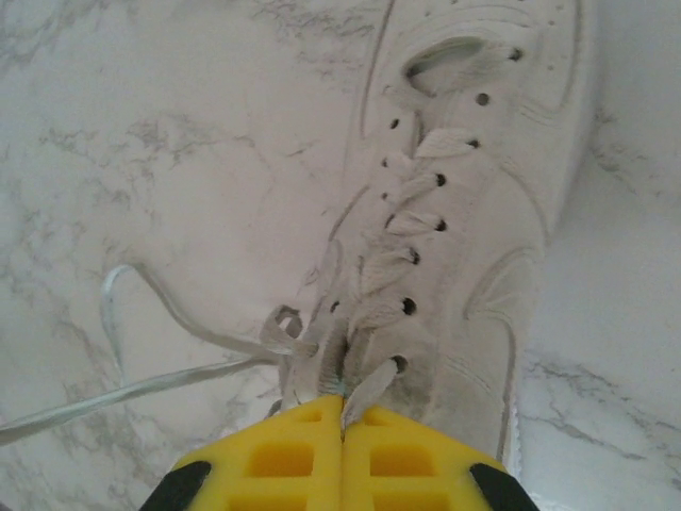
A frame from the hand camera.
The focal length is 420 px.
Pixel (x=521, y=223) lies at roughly 11.4 cm from the camera.
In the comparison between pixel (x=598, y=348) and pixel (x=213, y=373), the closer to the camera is pixel (x=598, y=348).
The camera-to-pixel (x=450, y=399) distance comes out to 10.2 cm.
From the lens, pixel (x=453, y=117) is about 12.6 cm away.
